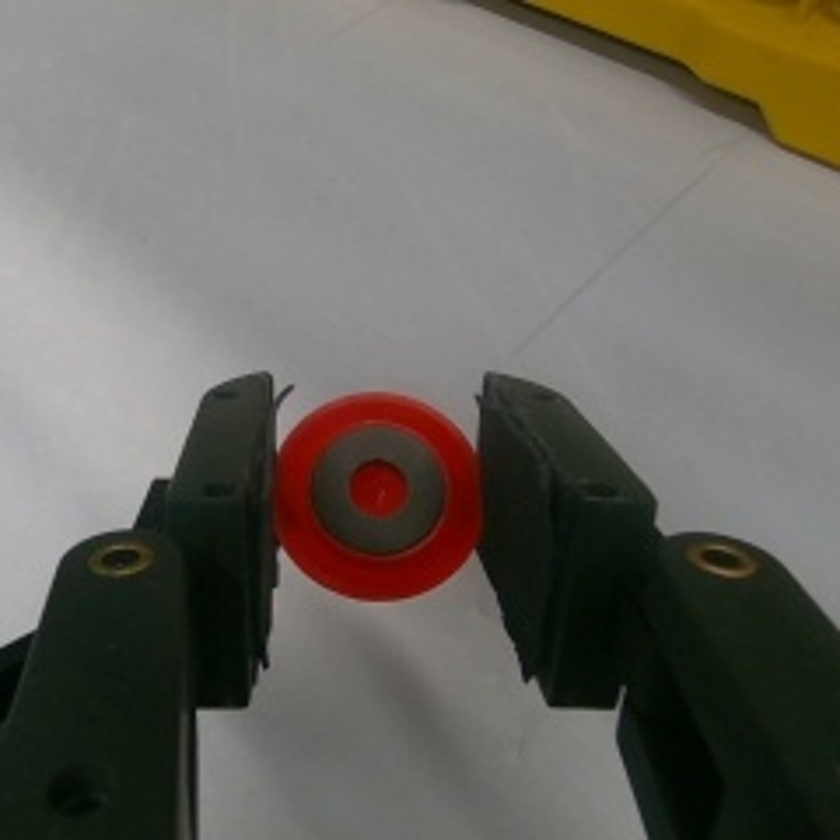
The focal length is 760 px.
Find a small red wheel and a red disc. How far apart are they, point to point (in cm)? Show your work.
Small red wheel: at (376, 516), depth ≈ 8.9 cm
Red disc: at (362, 575), depth ≈ 8.9 cm
Offset in the image plane ≈ 0.7 cm
Depth offset = 8.9 − 8.9 = 0.0 cm
Straight-line distance = √(offset in the image plane² + depth offset²) = √(0.7² + 0.0²) = 0.7 cm
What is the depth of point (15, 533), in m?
0.15
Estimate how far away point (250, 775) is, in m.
0.12
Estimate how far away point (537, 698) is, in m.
0.13
